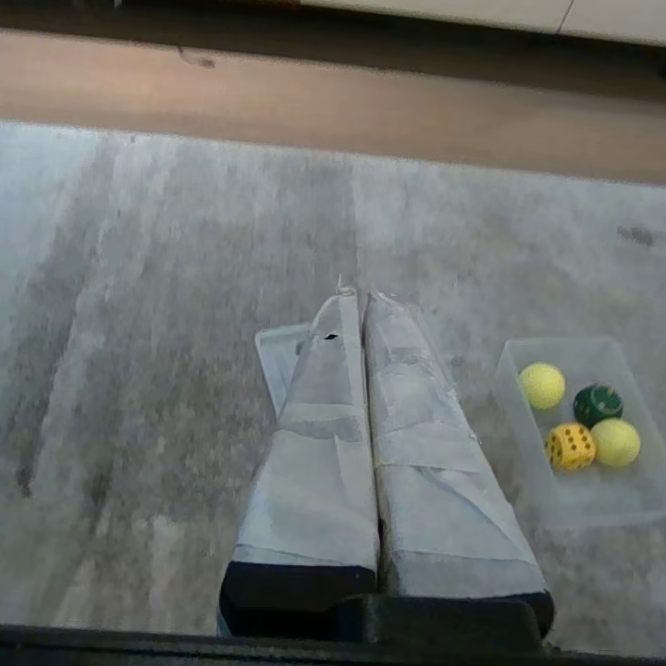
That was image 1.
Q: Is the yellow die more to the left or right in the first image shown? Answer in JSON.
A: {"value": "right"}
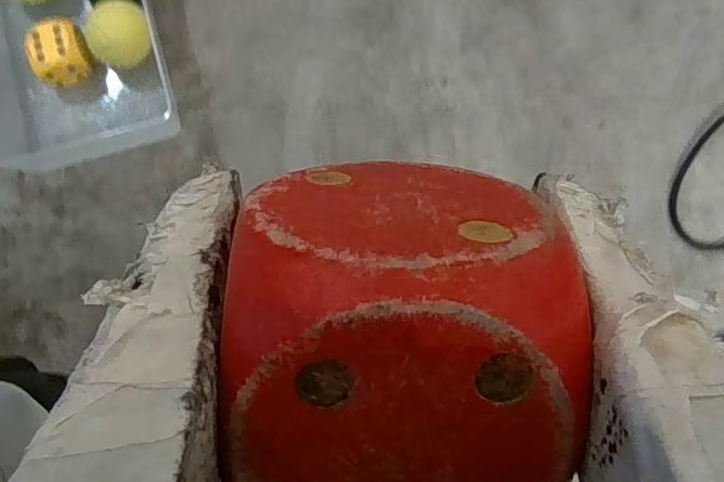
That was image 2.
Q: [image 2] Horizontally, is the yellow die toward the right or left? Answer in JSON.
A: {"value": "left"}
